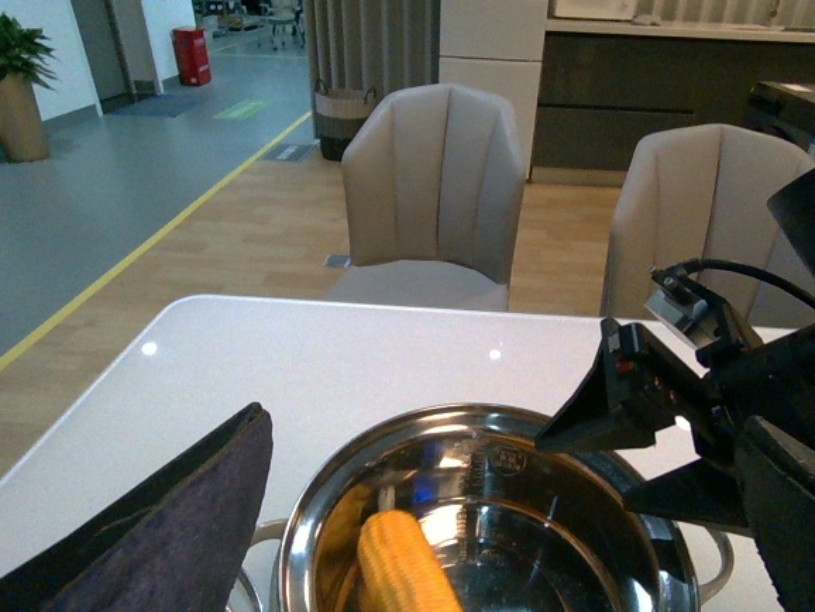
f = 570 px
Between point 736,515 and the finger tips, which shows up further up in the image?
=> In the image, the finger tips appear further up.
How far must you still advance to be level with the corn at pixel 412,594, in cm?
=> The corn at pixel 412,594: 12.0 centimetres.
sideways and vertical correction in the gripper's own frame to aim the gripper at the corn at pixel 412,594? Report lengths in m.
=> Move 0.030 metres to the left and 0.232 metres down.
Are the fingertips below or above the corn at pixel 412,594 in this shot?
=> The fingertips appear above the corn at pixel 412,594 in the shot.
